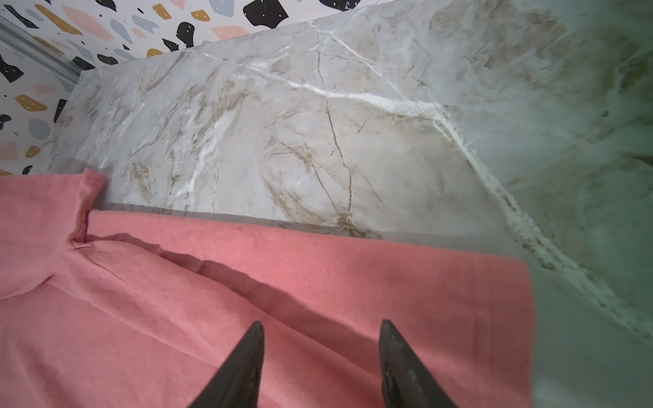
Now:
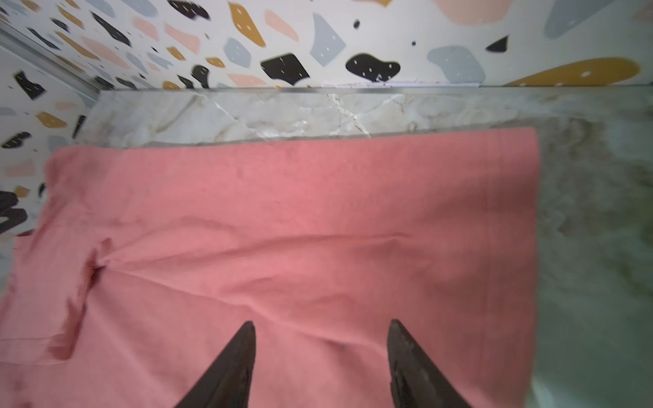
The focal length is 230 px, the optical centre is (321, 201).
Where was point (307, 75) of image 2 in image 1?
[286, 16]
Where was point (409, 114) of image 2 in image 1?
[373, 20]
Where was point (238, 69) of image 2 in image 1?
[222, 21]
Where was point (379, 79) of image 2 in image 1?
[347, 6]
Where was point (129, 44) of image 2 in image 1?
[114, 8]
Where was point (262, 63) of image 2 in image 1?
[245, 8]
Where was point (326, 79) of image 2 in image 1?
[303, 16]
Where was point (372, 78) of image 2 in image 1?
[342, 7]
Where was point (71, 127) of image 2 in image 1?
[52, 110]
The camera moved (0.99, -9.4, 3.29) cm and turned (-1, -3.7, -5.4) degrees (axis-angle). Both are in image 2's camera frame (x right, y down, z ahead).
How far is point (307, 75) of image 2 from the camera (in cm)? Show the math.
Same point in image 1: (286, 16)
Lens distortion: small, but non-square pixels can throw off triangulation
Estimated depth ≈ 24.3 cm
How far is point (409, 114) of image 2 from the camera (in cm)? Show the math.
Same point in image 1: (373, 20)
Lens distortion: small, but non-square pixels can throw off triangulation
Estimated depth ≈ 17.4 cm
